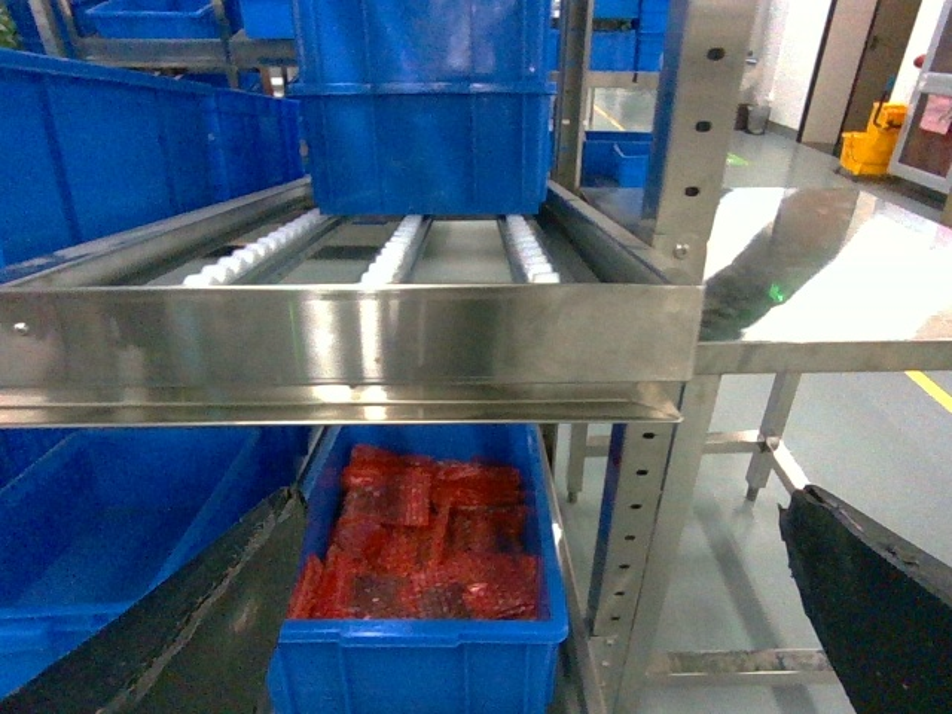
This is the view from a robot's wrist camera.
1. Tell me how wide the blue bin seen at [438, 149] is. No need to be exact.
16 cm wide.
